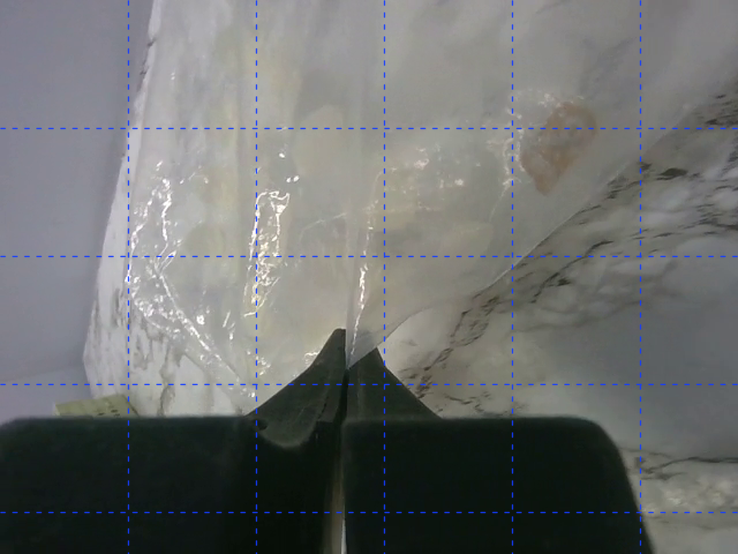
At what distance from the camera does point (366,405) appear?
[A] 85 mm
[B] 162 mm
A
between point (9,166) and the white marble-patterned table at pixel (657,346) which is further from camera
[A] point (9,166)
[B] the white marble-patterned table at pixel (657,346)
A
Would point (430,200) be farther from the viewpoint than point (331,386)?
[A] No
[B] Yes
B
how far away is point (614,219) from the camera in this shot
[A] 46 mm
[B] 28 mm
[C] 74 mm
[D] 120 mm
D
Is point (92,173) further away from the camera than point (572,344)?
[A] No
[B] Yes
B
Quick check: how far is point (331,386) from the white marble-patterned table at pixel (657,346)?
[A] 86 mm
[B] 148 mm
A
